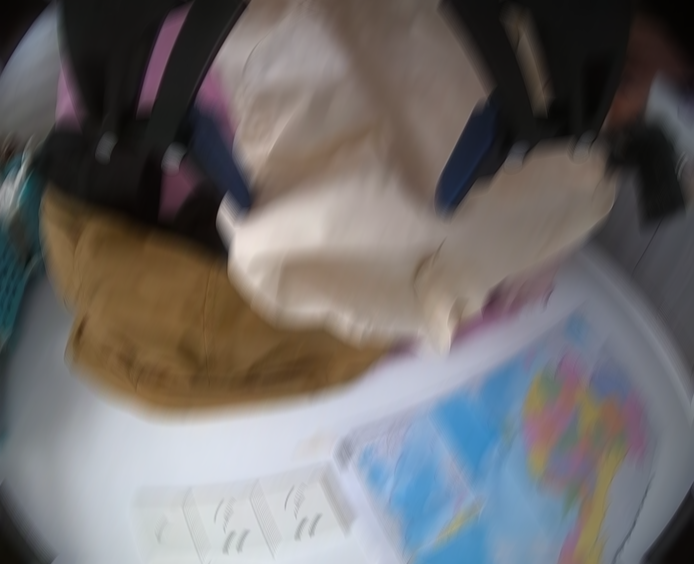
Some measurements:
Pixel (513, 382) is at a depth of 0.407 m.
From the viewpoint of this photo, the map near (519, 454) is 0.296 m away.
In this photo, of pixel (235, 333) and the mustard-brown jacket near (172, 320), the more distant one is pixel (235, 333).
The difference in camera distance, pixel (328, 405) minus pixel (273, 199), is 0.219 m.
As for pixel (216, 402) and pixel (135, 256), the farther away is pixel (216, 402).
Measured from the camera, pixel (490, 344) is 0.470 m away.
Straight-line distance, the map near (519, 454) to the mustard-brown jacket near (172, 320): 0.489 m.
